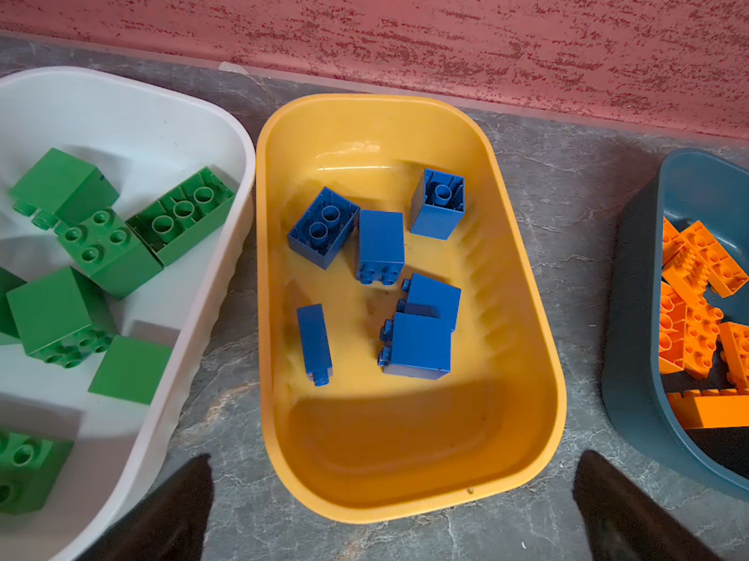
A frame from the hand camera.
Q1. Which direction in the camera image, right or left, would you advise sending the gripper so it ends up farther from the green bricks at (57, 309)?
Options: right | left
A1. right

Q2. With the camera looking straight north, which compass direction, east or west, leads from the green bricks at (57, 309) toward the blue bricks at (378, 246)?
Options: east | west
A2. east

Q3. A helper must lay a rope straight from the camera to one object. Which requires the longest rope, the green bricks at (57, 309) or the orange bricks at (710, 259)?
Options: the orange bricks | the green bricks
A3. the orange bricks

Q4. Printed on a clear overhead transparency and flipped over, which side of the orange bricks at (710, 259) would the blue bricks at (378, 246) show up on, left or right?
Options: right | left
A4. right

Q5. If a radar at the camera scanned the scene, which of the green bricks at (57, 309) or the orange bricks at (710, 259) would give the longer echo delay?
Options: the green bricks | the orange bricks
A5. the orange bricks

